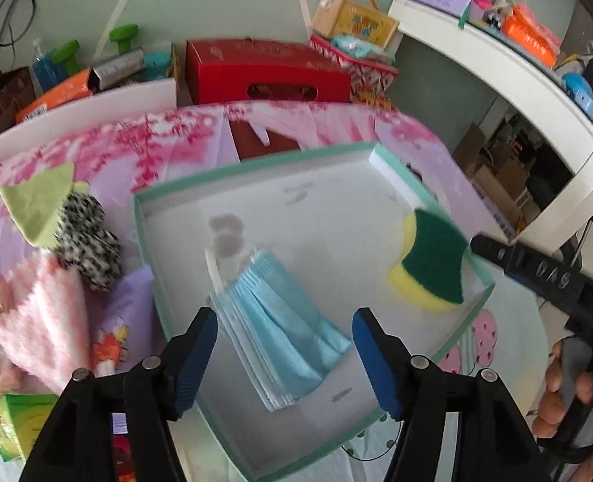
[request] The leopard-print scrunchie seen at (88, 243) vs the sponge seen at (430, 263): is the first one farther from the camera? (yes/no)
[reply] No.
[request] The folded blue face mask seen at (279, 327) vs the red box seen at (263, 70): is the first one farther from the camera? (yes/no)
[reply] No.
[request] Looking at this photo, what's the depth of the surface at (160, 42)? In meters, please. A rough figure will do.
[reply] The depth is 0.43 meters.
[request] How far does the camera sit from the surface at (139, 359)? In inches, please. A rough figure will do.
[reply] I'd estimate 4 inches.
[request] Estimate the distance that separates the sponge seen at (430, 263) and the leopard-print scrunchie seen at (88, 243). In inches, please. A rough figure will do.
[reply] The distance is about 11 inches.
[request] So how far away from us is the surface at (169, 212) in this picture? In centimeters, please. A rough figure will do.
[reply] The camera is 21 centimeters from the surface at (169, 212).
